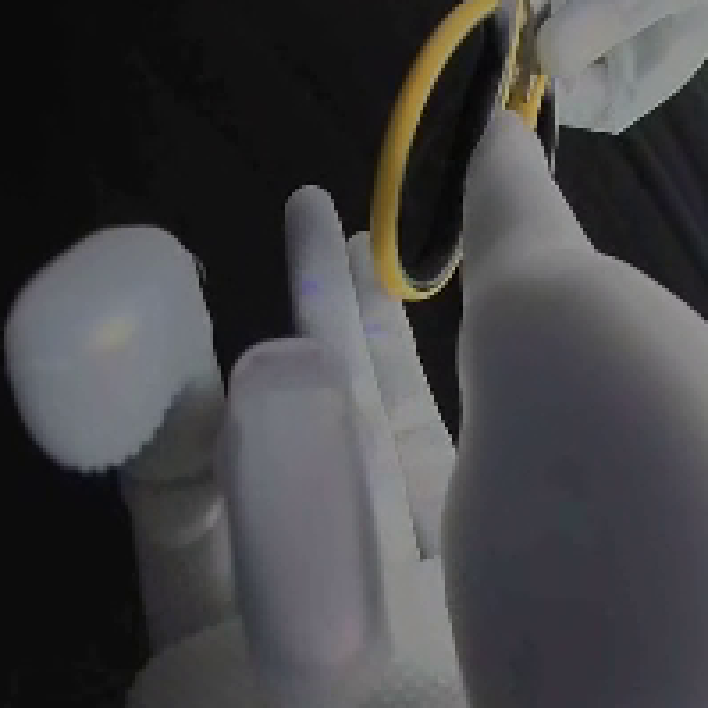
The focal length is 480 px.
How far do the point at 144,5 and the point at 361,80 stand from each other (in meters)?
0.309

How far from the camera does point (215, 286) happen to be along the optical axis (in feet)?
1.773

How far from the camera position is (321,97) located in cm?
62.4

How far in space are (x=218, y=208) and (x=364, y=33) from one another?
1.029 feet

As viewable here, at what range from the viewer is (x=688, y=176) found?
97.7 centimetres

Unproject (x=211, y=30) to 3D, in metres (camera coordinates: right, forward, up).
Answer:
(-0.204, 0.573, 0.324)

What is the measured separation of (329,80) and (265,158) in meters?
0.138

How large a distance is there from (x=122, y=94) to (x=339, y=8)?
0.326 metres

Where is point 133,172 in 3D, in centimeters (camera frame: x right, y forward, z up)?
(-25.8, 51.9, 15.6)

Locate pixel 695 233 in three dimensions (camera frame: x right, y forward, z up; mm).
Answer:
(823, 946, 243)

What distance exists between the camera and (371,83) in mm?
657

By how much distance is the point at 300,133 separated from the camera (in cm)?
60.5

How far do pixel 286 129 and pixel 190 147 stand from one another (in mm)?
123

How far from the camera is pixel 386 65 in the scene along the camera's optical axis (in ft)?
2.203

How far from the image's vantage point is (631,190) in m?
0.864

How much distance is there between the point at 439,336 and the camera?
2.081 ft

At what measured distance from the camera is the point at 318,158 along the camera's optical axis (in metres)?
0.611
